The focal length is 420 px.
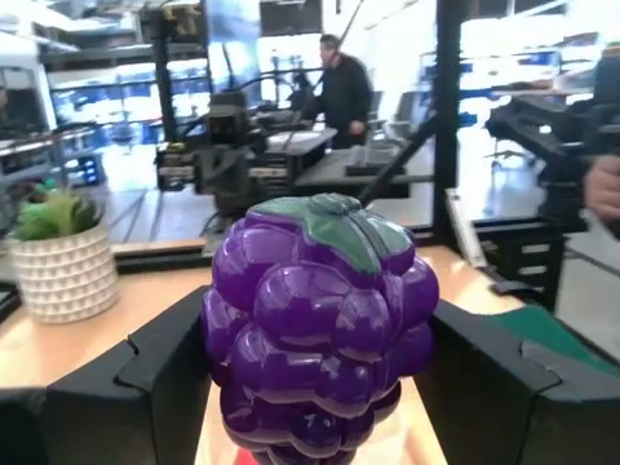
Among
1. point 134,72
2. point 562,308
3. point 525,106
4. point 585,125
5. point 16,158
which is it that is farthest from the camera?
point 134,72

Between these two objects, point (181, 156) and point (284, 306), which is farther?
point (181, 156)

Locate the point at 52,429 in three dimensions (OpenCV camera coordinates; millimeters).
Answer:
(-24, 18, 37)

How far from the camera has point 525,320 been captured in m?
0.47

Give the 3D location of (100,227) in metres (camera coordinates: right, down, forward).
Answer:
(-0.299, -0.007, 0.573)

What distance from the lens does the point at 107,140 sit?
4.32m

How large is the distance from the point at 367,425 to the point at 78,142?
4911 millimetres

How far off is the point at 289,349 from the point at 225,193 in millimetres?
460

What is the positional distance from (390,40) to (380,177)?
3.39 m

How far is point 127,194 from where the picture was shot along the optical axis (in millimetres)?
4243

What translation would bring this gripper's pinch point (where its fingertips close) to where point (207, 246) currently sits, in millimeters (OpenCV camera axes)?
(-192, 5, 652)

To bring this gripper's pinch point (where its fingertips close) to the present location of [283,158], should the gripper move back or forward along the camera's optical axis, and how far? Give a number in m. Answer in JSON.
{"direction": "forward", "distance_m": 0.443}

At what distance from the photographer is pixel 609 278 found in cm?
244.8

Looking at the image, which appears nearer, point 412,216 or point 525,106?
point 525,106

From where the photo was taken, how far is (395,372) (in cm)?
8.3

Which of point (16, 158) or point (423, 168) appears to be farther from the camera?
point (16, 158)

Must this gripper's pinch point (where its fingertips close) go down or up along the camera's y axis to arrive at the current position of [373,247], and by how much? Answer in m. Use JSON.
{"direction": "up", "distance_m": 0.017}

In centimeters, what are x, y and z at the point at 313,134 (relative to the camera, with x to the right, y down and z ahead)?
(0.8, -31.4, 135.5)

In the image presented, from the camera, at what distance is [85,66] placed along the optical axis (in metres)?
4.13

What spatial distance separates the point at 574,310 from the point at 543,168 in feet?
5.49

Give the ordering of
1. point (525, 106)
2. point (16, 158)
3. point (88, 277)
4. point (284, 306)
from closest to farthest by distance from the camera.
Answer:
1. point (284, 306)
2. point (88, 277)
3. point (525, 106)
4. point (16, 158)

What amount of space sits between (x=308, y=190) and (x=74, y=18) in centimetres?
437.8

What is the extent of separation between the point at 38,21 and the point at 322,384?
521.7cm

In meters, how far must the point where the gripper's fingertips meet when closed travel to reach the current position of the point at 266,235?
0.03

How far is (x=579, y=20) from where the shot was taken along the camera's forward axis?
3813 millimetres

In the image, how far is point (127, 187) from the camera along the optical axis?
4407 mm

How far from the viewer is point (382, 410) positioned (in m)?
0.09
